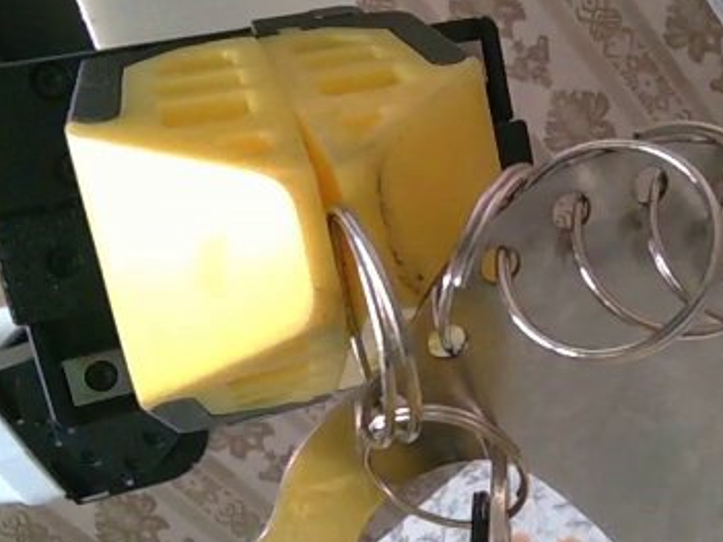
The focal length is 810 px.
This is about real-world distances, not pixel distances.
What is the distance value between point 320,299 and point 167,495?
30.45 inches

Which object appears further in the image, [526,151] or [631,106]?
[631,106]

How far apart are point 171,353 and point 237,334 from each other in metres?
0.011

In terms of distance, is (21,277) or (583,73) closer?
(21,277)

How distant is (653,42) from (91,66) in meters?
0.666

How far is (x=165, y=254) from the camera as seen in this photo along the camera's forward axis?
0.089 m

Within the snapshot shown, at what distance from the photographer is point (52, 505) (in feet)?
2.603

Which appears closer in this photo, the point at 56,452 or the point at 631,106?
the point at 56,452

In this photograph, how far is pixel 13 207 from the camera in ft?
0.478

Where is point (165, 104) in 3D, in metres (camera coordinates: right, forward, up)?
(-0.023, 0.101, 0.020)

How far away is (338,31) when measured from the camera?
0.126 metres

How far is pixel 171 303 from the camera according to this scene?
0.296ft

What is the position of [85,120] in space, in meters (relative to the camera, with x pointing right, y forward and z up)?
(-0.031, 0.098, 0.017)

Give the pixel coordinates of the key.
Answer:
(480, 534)

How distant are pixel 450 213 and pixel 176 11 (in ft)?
0.278

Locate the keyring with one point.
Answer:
[713, 254]

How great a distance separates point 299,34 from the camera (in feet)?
0.420

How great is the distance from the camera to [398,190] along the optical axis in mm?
82

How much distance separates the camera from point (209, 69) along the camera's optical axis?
0.391 feet
